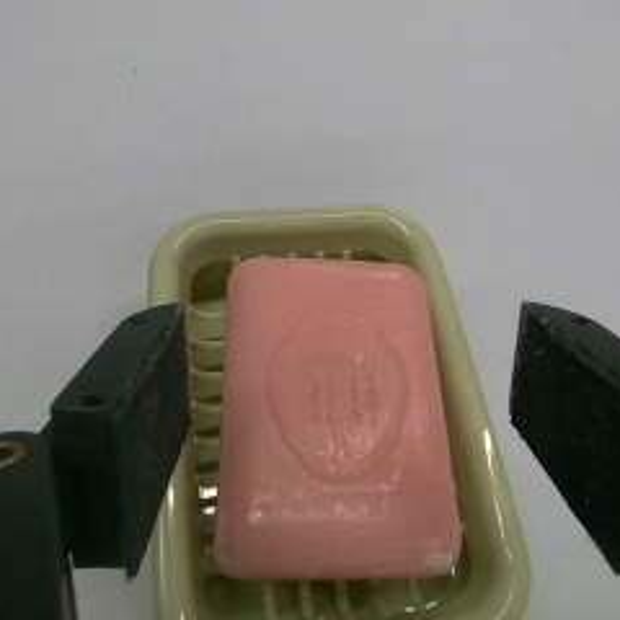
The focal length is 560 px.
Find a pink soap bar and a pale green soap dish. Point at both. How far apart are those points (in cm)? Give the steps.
Pink soap bar: pixel (334, 502), depth: about 12.0 cm
Pale green soap dish: pixel (362, 233), depth: about 17.6 cm
Gap in the image plane: about 6.6 cm
Depth gap = 17.6 - 12.0 = 5.6 cm
Total distance = sqrt(gap in the image plane^2 + depth gap^2) = sqrt(6.6^2 + 5.6^2) = 8.7 cm
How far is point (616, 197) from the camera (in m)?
0.228
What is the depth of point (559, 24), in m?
0.284
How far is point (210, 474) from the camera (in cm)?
14.6
